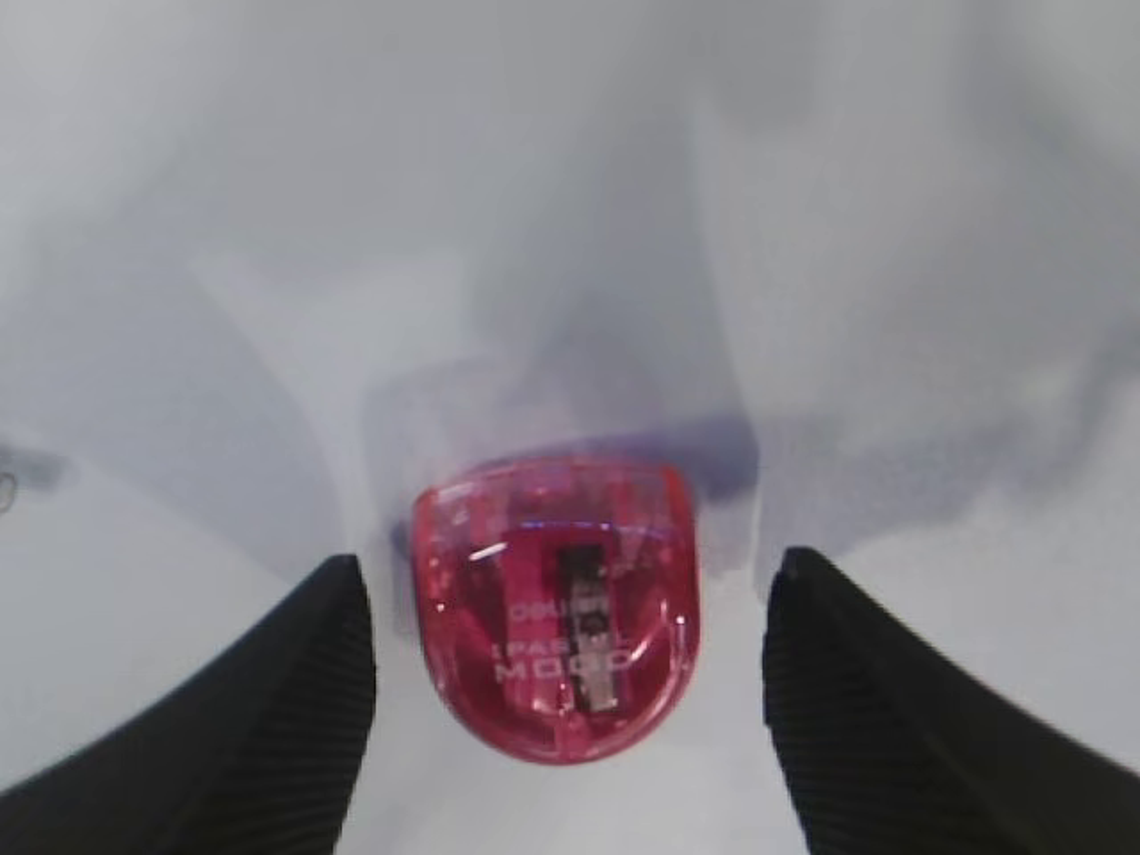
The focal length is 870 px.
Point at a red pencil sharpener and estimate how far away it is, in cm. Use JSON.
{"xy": [556, 565], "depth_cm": 11.2}
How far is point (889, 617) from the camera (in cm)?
9.8
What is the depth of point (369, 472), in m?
0.122
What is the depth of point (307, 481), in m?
0.122
